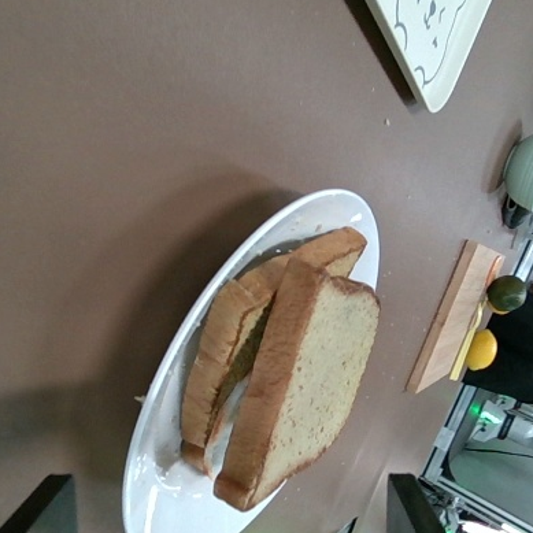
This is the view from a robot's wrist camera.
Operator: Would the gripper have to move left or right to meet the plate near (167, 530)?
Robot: Hmm, left.
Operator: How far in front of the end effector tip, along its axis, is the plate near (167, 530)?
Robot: It's 10.8 cm.
